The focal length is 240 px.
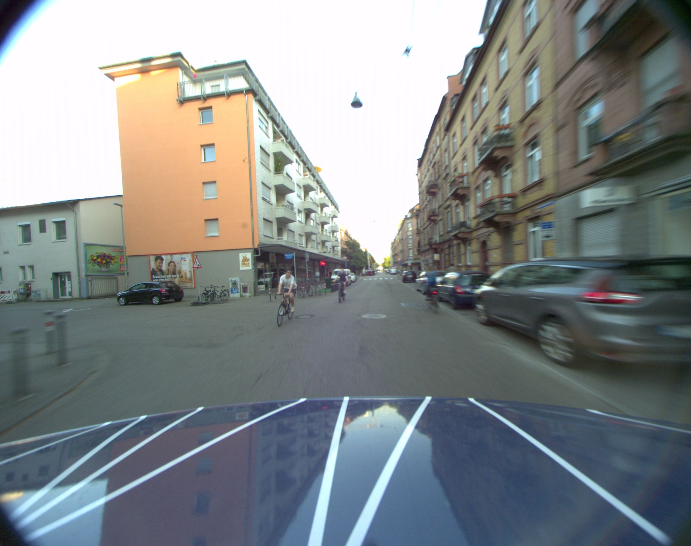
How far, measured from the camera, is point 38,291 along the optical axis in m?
21.6

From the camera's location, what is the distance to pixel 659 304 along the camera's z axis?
311 cm

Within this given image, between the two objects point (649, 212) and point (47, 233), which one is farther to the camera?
point (47, 233)

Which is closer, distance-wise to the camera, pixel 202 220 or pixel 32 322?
pixel 32 322

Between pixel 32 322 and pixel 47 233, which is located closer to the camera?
pixel 32 322

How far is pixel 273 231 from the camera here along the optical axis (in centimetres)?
1996

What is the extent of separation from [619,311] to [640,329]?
0.86 feet

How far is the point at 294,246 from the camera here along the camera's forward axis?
860 inches

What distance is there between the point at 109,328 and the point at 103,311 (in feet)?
25.2

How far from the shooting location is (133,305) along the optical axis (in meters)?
16.0

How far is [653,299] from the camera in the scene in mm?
3017

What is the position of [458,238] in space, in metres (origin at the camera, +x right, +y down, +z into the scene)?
(9.75, -3.23, 21.29)

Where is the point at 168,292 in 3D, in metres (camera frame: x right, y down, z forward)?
(-11.11, 1.06, 15.12)

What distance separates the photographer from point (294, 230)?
975 inches

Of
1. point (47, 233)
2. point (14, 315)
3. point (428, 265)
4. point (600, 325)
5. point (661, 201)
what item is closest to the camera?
point (600, 325)

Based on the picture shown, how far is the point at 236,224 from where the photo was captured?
57.6ft

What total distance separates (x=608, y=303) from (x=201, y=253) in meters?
20.7

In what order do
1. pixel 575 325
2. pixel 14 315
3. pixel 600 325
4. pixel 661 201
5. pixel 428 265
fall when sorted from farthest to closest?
1. pixel 428 265
2. pixel 14 315
3. pixel 661 201
4. pixel 575 325
5. pixel 600 325

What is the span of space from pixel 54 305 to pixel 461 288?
94.5 feet

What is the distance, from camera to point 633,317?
285cm

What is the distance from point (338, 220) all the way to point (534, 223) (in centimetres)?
4253

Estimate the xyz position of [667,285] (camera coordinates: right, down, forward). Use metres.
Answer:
(4.30, 0.13, 3.25)

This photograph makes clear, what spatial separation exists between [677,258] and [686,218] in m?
1.01
